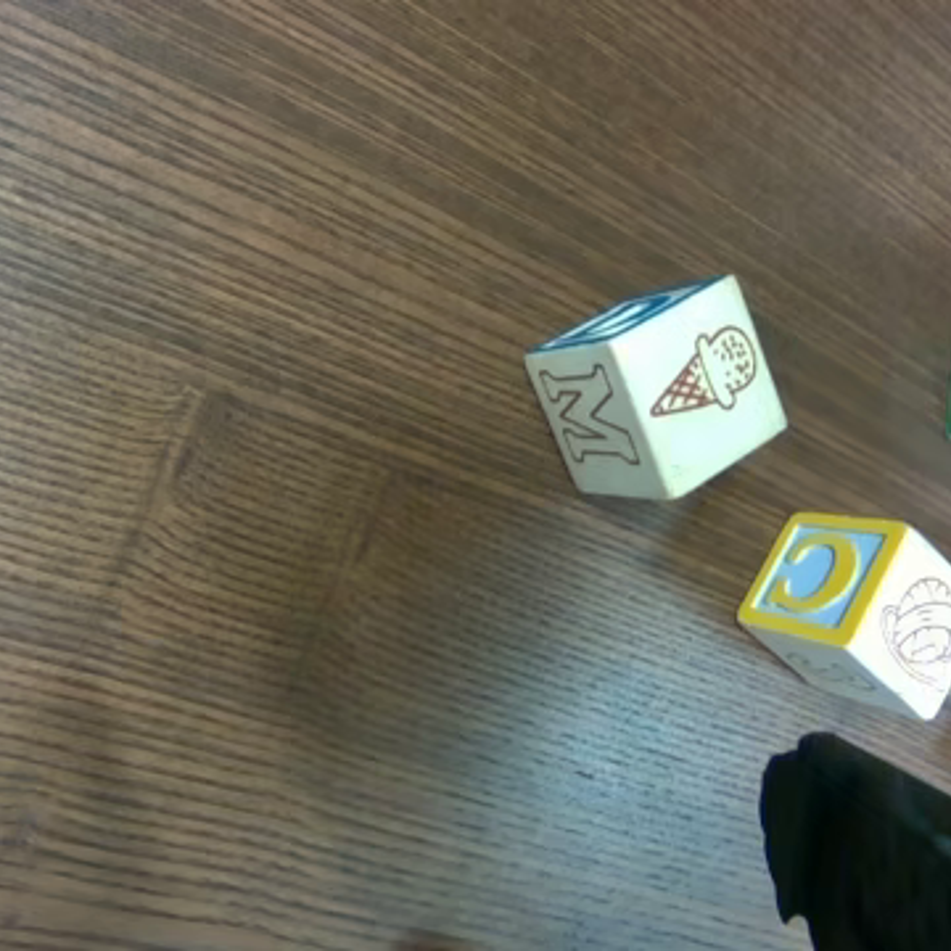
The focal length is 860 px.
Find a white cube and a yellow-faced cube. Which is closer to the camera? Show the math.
White cube: pixel (653, 381), depth ≈ 14.4 cm
Yellow-faced cube: pixel (865, 608), depth ≈ 16.5 cm
Compare the depths: 14.4 < 16.5
Closer to the camera: white cube
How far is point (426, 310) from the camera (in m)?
0.16
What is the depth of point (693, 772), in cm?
18.9
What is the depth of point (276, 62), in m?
0.15
